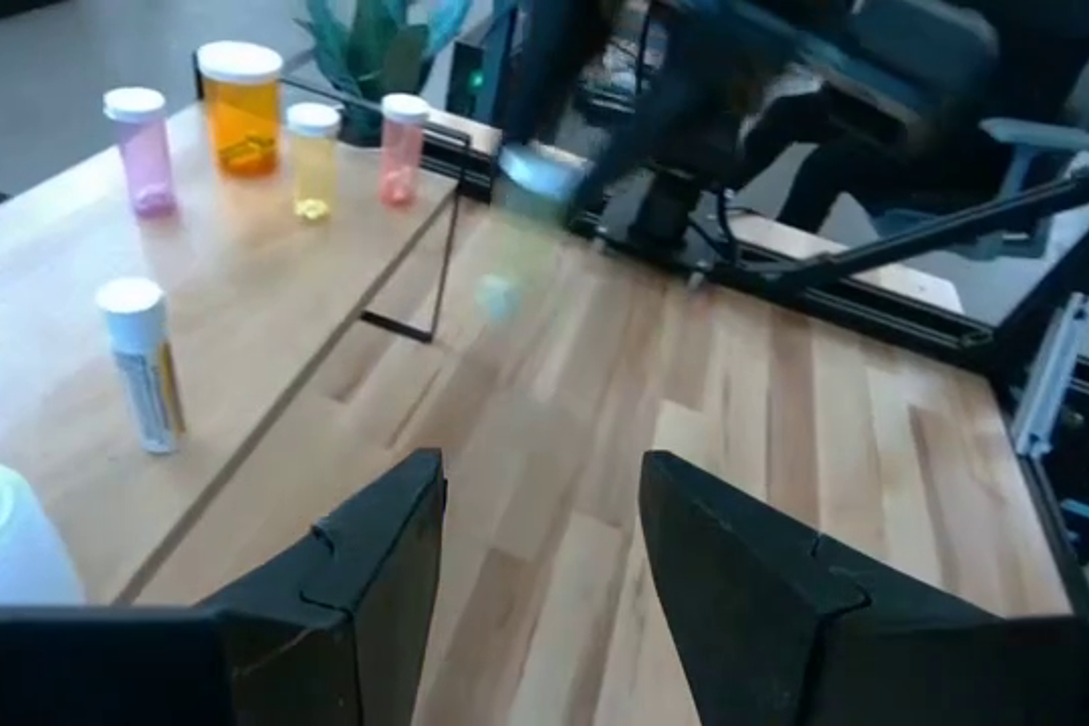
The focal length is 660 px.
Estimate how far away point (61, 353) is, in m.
0.279
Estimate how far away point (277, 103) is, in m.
0.396
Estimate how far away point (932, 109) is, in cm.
19.1
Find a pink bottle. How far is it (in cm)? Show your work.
Position in the image: (134, 103)
Opposite edges: (132, 86), (147, 217)
Apparent span = √((147 − 132)² + (217 − 86)²) = 132 px
Real span ≈ 6.7 cm
Distance from the camera = focal length × real span / apparent span = 660 × 6.7 / 132 = 33.5 cm
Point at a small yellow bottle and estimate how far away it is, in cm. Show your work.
Position in the image: (313, 117)
Opposite edges: (313, 103), (313, 220)
Apparent span = 220 − 103 = 117 px
Real span ≈ 6.6 cm
Distance from the camera = focal length × real span / apparent span = 660 × 6.6 / 117 = 37.2 cm
